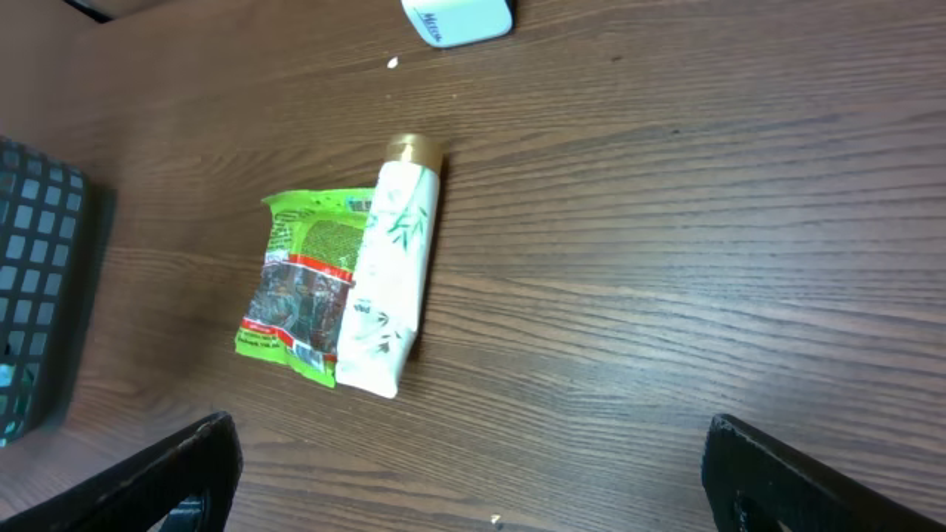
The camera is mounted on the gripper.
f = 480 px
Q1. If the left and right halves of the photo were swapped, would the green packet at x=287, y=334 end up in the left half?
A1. No.

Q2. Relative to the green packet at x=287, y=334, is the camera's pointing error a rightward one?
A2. Yes.

